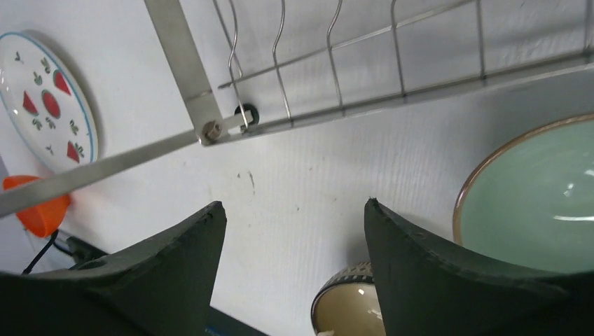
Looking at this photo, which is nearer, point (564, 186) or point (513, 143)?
point (513, 143)

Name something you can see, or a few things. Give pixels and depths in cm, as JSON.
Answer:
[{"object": "mint bowl", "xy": [539, 197], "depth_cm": 19.9}, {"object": "brown bowl", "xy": [346, 311], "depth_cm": 27.9}]

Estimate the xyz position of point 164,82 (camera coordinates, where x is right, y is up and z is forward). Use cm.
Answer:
(-13.9, 9.3, 31.6)

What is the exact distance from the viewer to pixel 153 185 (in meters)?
0.397

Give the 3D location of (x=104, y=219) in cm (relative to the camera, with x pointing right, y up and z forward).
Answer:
(-31.9, -8.0, 49.6)

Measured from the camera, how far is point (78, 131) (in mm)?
418

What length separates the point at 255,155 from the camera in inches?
11.70

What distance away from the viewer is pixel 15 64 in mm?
422

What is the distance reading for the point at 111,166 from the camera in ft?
0.530

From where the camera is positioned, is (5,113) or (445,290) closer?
(445,290)

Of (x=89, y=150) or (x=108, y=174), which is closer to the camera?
(x=108, y=174)

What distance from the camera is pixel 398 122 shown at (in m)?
0.222

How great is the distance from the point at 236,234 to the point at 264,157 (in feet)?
0.378

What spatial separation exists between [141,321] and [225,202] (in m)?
0.279

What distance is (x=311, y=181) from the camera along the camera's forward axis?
27.9 cm

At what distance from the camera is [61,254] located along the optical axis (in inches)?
25.27

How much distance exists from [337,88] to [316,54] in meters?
0.031

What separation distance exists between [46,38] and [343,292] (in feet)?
1.532
